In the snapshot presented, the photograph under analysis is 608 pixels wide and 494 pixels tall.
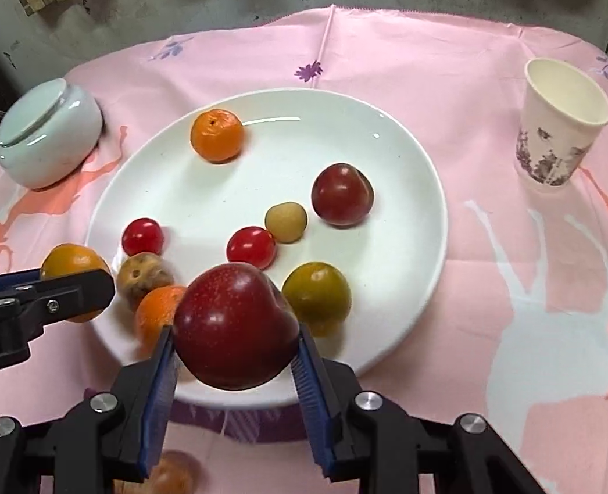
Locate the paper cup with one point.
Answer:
[562, 126]

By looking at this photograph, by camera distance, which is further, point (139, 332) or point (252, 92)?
point (252, 92)

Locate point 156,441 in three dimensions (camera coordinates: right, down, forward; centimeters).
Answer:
(-3.3, 4.7, 7.0)

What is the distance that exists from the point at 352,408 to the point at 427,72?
0.33m

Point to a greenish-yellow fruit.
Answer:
[317,298]

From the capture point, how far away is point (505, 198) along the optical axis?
0.24 metres

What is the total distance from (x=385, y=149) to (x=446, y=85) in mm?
119

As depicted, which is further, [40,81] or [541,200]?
[40,81]

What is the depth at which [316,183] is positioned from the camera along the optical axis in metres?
0.23

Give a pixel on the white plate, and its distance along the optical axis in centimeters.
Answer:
(406, 236), 22.6 centimeters

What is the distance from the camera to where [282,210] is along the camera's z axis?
0.23 m

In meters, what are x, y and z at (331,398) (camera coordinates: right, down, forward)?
(0.008, 0.036, 0.081)

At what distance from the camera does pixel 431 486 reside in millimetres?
153

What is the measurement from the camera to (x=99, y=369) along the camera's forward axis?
8.29 inches

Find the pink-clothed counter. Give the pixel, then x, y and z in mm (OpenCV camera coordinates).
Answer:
[504,330], at (126, 50, 193)

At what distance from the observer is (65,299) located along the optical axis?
0.383 ft

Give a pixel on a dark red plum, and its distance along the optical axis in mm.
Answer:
(237, 324), 101 mm

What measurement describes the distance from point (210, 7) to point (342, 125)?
0.79m

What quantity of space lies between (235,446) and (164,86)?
37.3cm

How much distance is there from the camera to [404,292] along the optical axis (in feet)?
0.65

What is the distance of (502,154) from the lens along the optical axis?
25.7 cm

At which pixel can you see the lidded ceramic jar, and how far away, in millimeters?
(50,138), 289 millimeters

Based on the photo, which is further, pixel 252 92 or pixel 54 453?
pixel 252 92
